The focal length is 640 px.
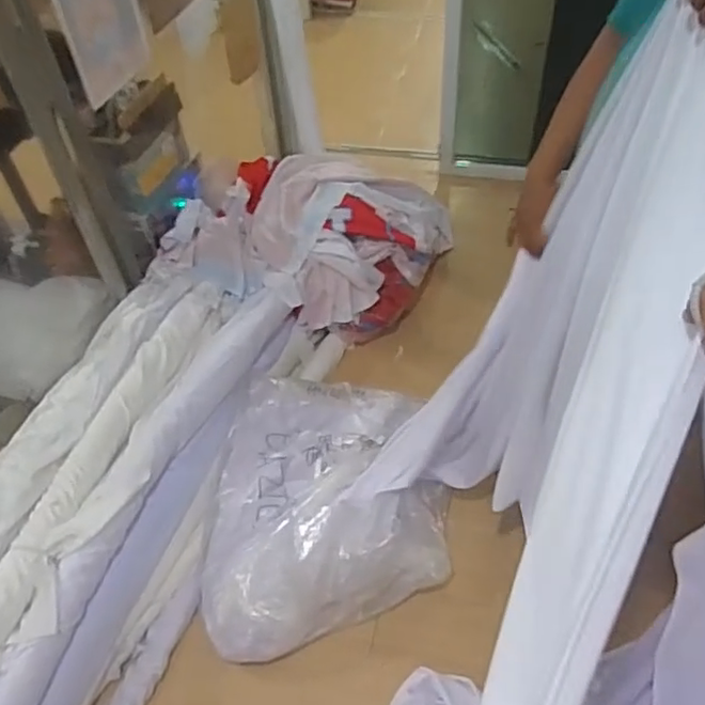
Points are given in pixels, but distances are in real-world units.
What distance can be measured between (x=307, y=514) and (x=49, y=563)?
1.804 feet

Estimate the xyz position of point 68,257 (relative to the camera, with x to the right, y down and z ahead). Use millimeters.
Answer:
(-801, -267, 1816)

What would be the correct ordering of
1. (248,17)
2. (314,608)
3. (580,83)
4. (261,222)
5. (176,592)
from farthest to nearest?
(248,17), (261,222), (176,592), (314,608), (580,83)

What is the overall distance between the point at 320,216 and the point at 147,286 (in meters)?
0.583

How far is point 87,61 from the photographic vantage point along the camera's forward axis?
157.1 cm

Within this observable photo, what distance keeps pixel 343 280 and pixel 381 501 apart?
0.757m

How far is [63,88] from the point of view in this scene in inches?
57.53

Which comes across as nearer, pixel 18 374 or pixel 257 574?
pixel 257 574

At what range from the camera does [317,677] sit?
4.732 ft

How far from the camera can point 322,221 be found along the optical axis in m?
2.053

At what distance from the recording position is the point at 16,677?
125.1 centimetres

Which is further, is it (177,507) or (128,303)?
(128,303)

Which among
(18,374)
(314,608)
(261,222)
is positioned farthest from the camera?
(261,222)

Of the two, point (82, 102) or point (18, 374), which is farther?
point (18, 374)

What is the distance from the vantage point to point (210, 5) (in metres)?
2.035

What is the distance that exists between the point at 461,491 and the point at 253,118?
5.562 feet

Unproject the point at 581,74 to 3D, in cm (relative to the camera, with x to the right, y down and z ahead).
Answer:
(40.0, -48.6, 112.3)

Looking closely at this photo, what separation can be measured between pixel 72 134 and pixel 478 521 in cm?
135.4

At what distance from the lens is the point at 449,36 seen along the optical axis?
2427 mm

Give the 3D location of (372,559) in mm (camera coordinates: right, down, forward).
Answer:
(46, 483, 1503)

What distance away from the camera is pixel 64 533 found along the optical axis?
139.3cm

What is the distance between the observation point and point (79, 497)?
1.484 meters

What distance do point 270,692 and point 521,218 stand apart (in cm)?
115.0
